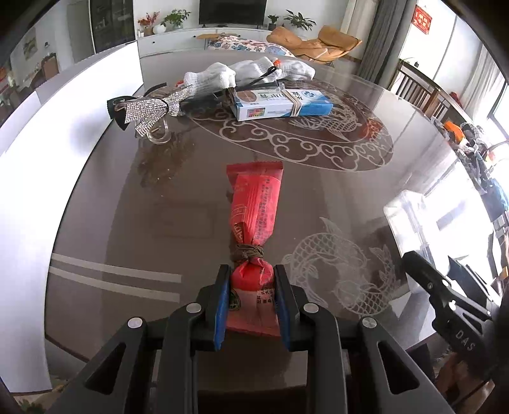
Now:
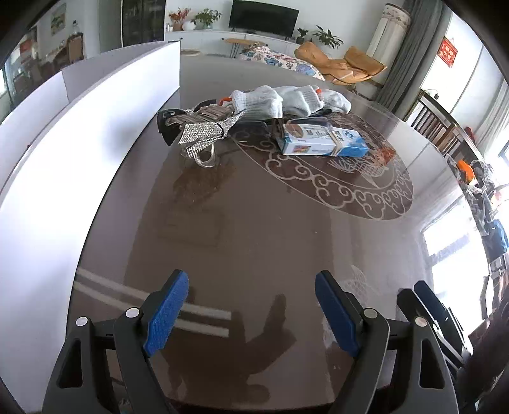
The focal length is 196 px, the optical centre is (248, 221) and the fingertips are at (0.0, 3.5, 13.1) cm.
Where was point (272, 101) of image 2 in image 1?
[221, 74]
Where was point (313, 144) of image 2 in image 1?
[268, 106]
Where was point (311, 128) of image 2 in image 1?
[265, 92]
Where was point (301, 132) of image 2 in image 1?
[254, 97]
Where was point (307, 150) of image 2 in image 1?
[262, 113]
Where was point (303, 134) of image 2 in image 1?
[257, 98]
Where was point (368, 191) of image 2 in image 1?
[337, 144]
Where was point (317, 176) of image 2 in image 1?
[276, 135]
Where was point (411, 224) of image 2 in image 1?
[395, 177]
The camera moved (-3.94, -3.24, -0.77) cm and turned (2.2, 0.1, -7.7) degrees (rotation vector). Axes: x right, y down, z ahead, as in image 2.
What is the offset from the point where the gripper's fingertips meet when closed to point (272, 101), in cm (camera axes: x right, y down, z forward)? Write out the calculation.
In image 1: (221, 74)
Lens distortion: too large to triangulate
Depth by eye ≈ 21.9 cm
Right of the camera ≈ 3.1 cm
Down from the camera ≈ -15.5 cm
Offset = (right, down, depth) - fingertips = (3.1, -15.5, 21.9) - (0.0, 3.5, 13.1) = (3.1, -19.0, 8.8) cm
Is that point where the fingertips would close? no
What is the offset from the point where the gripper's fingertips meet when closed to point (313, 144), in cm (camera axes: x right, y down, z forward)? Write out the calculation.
In image 1: (268, 106)
Lens distortion: too large to triangulate
Depth by eye ≈ 22.2 cm
Right of the camera ≈ 8.1 cm
Down from the camera ≈ -9.6 cm
Offset = (right, down, depth) - fingertips = (8.1, -9.6, 22.2) - (0.0, 3.5, 13.1) = (8.1, -13.1, 9.1) cm
Is that point where the fingertips would close? no
